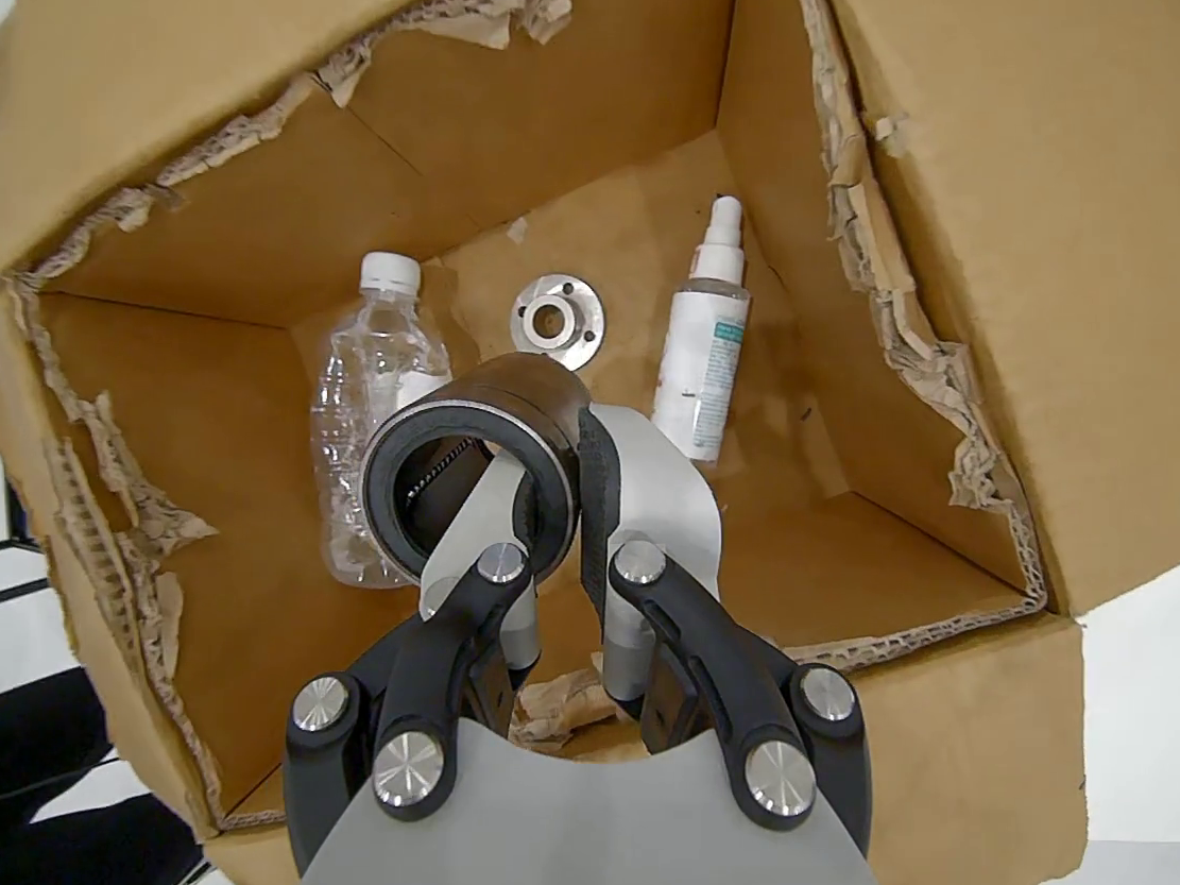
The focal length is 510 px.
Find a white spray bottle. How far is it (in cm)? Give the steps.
Position in the image: (706, 350)
Edges: (669, 321), (742, 335)
Size in pixels = √((742 - 669)² + (335 - 321)²) = 74 px
Physical size ≈ 3.8 cm
Distance = focal length × physical size / size in pixels = 510 × 3.8 / 74 = 26.2 cm
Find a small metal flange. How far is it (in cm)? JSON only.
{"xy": [556, 315], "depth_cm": 30.4}
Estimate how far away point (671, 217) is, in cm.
29.5
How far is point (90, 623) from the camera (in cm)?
19.9
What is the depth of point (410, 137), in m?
0.204
